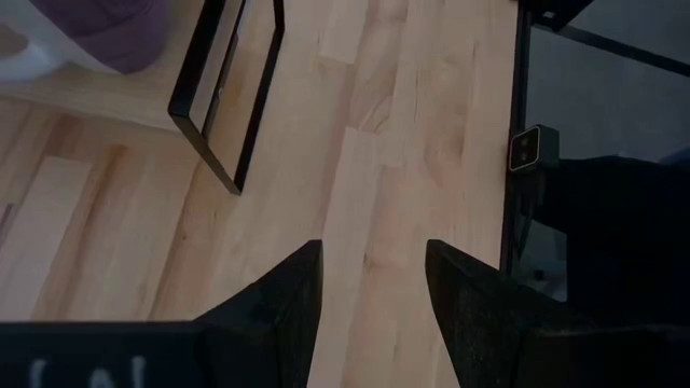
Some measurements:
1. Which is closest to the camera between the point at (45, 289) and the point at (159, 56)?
The point at (159, 56)
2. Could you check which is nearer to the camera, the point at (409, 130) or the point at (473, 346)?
The point at (473, 346)
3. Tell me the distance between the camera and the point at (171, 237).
About 33.2 cm
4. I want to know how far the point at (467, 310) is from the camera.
About 7.8 cm
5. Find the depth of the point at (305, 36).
About 40.3 cm
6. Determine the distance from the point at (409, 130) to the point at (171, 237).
About 27.4 cm
